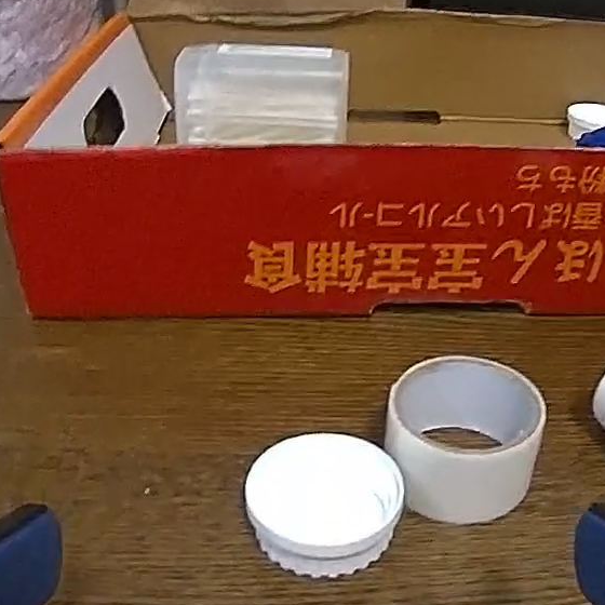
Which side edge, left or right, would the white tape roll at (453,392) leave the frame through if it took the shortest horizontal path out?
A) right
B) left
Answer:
A
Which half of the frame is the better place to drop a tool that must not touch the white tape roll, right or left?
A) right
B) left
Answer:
B
